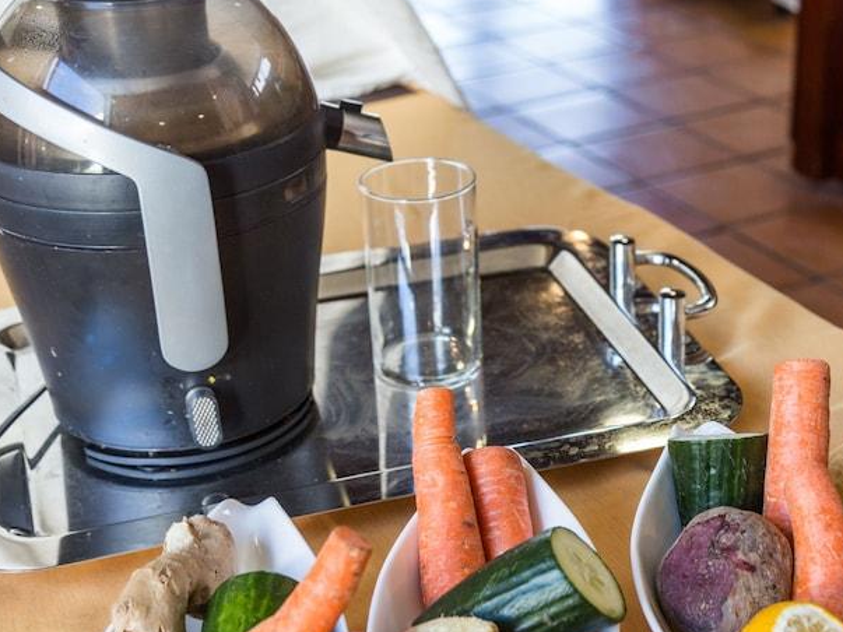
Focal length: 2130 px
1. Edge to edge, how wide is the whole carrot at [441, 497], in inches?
1.1 inches.
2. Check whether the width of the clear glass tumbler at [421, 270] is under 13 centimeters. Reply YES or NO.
YES.
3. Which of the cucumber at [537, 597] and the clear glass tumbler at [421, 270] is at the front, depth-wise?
The cucumber.
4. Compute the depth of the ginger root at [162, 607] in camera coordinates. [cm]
113.2 centimeters.
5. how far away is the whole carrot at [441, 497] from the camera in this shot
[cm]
120.3 centimeters.
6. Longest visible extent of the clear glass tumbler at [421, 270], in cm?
15.5 centimeters.
